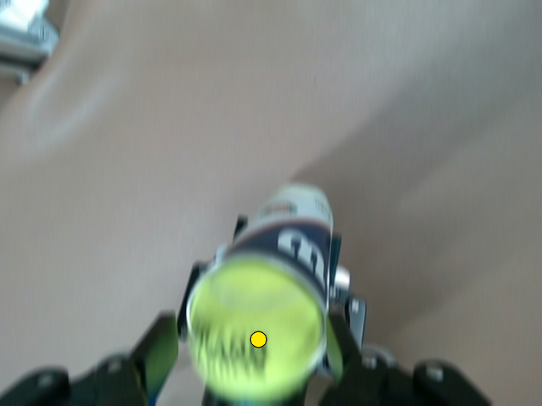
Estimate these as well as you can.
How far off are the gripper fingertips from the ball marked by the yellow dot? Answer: approx. 36 millimeters
